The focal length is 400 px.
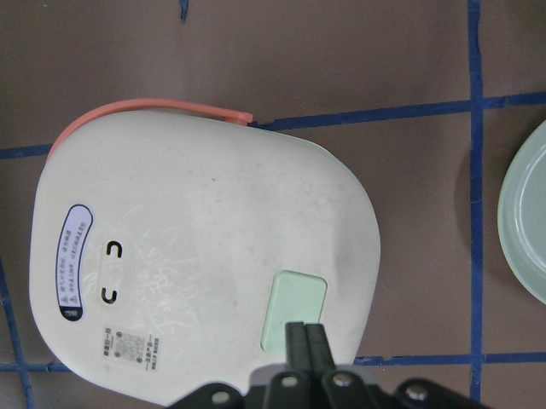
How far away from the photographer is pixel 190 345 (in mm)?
200

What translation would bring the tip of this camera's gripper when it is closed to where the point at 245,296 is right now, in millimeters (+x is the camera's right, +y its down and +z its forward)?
(-26, -13, 32)

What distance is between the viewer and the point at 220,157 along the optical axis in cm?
18.6

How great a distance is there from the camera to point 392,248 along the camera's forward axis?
36.6cm

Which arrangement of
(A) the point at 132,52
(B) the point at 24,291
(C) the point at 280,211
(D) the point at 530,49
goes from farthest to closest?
(B) the point at 24,291, (A) the point at 132,52, (D) the point at 530,49, (C) the point at 280,211

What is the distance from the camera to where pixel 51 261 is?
0.203m

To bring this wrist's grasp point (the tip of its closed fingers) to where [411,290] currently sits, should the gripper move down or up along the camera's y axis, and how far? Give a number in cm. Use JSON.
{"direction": "down", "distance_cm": 2.2}

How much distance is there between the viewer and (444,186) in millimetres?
350

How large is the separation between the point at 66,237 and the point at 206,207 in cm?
7.5

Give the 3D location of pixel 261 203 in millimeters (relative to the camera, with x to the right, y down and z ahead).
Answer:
(-6, -1, 185)

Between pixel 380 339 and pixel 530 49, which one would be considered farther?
pixel 380 339

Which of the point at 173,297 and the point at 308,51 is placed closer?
the point at 173,297

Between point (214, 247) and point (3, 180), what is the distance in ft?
1.078

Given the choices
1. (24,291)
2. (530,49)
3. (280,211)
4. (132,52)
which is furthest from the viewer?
(24,291)

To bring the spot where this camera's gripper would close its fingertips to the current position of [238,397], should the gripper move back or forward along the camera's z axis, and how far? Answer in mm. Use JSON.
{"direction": "back", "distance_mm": 54}

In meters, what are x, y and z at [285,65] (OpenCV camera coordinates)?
(0.009, -0.123, 0.349)

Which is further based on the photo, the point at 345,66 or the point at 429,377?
the point at 429,377

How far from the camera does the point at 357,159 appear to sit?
35.6 cm

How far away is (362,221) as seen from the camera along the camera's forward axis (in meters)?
0.189

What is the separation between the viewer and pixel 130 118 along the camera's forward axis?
0.639 ft

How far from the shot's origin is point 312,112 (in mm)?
353

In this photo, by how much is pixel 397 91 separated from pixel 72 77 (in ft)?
0.983

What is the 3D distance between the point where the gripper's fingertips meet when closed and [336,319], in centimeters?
3.7

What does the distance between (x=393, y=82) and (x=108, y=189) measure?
0.254 m

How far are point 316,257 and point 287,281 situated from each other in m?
0.018

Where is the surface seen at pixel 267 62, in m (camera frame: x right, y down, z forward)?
(-0.006, -0.126, 0.350)

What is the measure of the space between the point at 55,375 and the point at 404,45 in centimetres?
48.9
